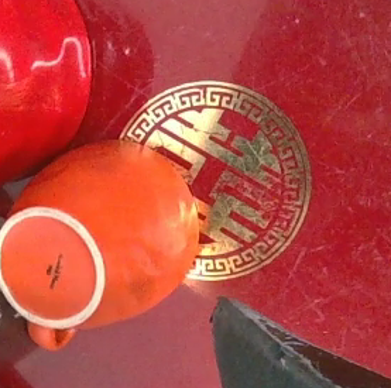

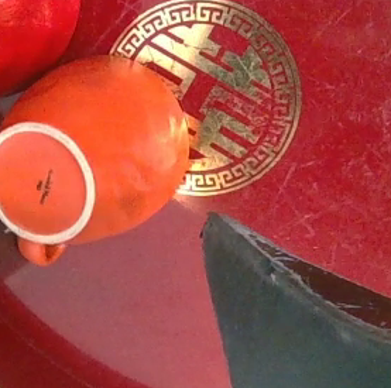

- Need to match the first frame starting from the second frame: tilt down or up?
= up
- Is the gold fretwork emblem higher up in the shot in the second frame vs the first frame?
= yes
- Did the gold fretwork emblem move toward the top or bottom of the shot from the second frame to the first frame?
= bottom
